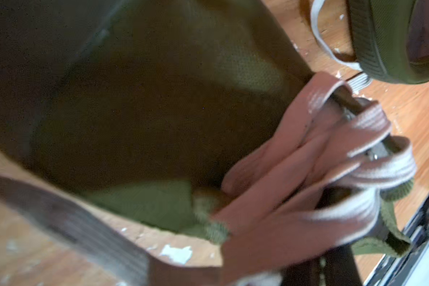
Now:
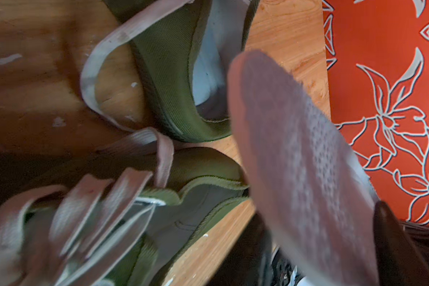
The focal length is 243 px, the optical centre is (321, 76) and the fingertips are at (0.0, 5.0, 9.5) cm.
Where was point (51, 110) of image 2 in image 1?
[290, 37]
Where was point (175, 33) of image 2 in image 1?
out of view
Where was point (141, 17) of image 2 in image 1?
out of view
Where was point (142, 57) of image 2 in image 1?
out of view
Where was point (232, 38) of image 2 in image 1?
out of view
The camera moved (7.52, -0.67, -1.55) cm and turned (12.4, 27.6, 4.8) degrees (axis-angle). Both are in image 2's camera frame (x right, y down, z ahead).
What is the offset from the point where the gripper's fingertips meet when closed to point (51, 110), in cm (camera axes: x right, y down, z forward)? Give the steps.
Match in image 1: (290, 37)
Lens distortion: small
Without the rotation = (290, 37) rotated by (-12.4, -27.6, -4.8) degrees = (151, 97)
Parallax in x = 151 - 51 = 100 px
Pixels from centre = 151 - 321 = -170 px
Depth = (focal length * move right - pixels from centre * move ahead) / parallax = (243 * 7.52 - (-170) * (-1.55)) / 100 = (1827.36 - 263.5) / 100 = 1563.86 / 100 = 15.6 cm
Right of the camera ~ -17.5 cm
Down from the camera ~ 2.1 cm
Offset = (right, down, depth) - fingertips = (-17.5, 2.1, 15.6) - (0.0, 5.0, 9.5) = (-17.5, -2.9, 6.1) cm
If I closed now, would that point be between the fingertips? no
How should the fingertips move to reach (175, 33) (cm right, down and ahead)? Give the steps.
Match in image 1: out of view, so can't triangulate
Depth ~ 16.7 cm
Right of the camera ~ -10.1 cm
Down from the camera ~ -2.8 cm
Offset = (right, down, depth) - fingertips = (-10.1, -2.8, 16.7) - (0.0, 5.0, 9.5) = (-10.1, -7.8, 7.2) cm
If I closed now, would that point be between the fingertips? no
